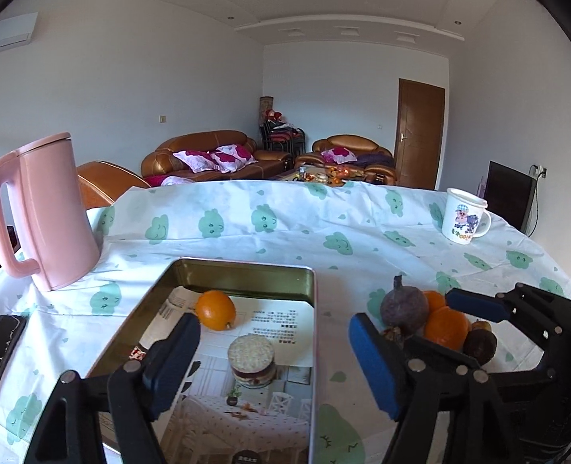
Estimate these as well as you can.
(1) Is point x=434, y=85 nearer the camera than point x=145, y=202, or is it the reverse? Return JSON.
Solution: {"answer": "point x=145, y=202"}
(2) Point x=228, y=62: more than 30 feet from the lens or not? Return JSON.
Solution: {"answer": false}
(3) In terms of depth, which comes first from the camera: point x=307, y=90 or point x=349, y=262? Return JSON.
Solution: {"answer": "point x=349, y=262"}
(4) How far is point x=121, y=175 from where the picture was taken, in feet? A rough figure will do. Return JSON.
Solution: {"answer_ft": 3}
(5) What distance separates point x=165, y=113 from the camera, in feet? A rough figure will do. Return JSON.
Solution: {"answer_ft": 8}
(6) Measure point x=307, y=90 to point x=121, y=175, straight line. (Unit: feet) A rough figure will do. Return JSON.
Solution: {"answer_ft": 13}
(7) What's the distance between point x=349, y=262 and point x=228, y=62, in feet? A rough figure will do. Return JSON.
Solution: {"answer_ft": 13}
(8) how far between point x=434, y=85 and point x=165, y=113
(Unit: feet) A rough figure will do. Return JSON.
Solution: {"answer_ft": 14}
